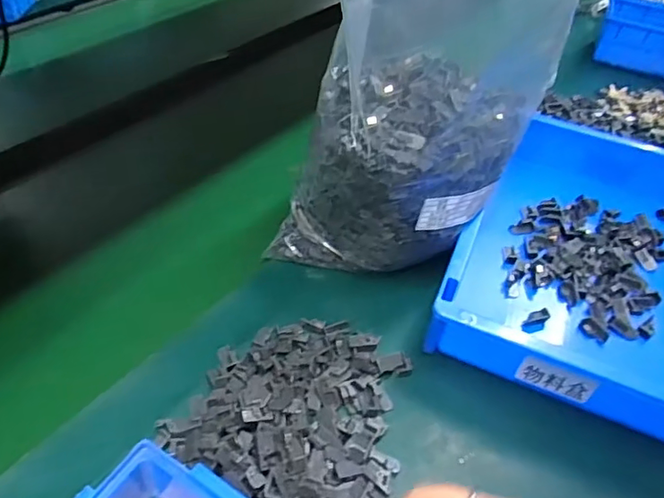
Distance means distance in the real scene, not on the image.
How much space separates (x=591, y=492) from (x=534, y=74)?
12.10 inches

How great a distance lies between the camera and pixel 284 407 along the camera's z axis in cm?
38.5

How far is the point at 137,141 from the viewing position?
2.221ft

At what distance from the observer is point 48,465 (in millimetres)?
348

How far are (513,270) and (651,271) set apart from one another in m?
0.135

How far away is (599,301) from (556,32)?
8.87 inches

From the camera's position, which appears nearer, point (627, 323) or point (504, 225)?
point (627, 323)

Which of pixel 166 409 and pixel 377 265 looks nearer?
pixel 166 409

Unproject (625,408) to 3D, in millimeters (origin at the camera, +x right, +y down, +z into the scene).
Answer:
(197, 108, 388)

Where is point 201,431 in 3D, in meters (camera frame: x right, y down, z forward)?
(-0.086, 0.119, 0.363)

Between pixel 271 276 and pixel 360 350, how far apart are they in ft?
0.380

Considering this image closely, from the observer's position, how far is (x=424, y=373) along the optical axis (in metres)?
0.433

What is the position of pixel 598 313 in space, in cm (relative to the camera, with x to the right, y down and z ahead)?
(21.9, 5.3, 47.0)

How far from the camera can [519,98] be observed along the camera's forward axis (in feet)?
1.468

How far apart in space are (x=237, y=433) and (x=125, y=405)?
85 mm

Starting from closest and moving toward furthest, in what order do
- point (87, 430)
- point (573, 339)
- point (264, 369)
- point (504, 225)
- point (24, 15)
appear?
1. point (87, 430)
2. point (264, 369)
3. point (573, 339)
4. point (504, 225)
5. point (24, 15)

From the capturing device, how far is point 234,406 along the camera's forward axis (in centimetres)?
37.1

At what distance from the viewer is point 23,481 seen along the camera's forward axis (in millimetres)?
340

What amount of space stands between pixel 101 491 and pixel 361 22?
12.49 inches

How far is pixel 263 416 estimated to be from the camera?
370mm

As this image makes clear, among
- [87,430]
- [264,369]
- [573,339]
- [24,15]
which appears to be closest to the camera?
[87,430]

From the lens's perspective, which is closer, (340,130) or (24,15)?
(340,130)

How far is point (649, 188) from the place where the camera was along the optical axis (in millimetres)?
586
